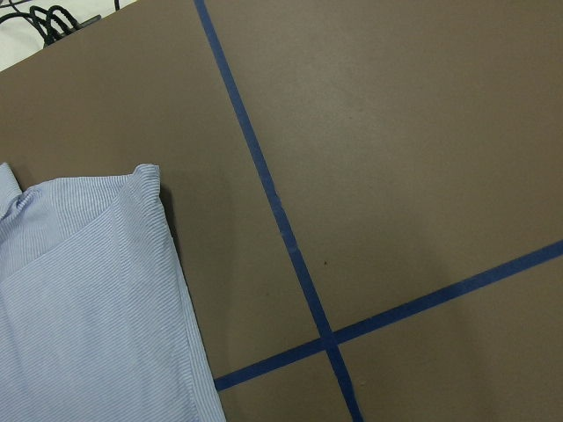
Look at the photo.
The depth of the spot at pixel (5, 285) is 38 centimeters.
The distance from the camera to the spot at pixel (202, 315) is 34 centimeters.
In camera coordinates, the spot at pixel (532, 78) has a depth of 34 centimeters.
The depth of the spot at pixel (392, 89) is 36 centimeters.
Along the camera's viewing axis, the spot at pixel (22, 258) is 39 centimeters out.
The range from the camera to the spot at pixel (545, 60) is 34 centimeters.
In camera coordinates, the spot at pixel (285, 251) has a depth of 34 centimeters.
